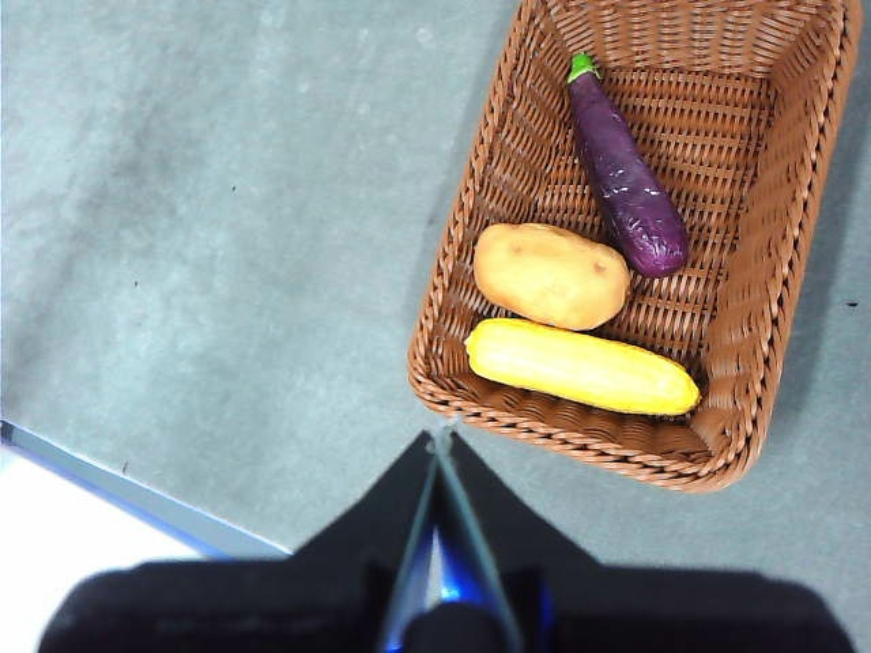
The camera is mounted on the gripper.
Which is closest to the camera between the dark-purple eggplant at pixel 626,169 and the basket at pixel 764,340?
the basket
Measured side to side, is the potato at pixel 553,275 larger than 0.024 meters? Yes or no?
yes
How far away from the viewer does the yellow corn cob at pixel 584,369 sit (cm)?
~34.0 centimeters
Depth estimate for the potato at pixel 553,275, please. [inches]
~13.4 inches
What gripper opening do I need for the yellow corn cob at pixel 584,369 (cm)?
~3.9 centimeters
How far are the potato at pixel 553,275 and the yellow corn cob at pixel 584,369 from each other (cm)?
~5.5 centimeters
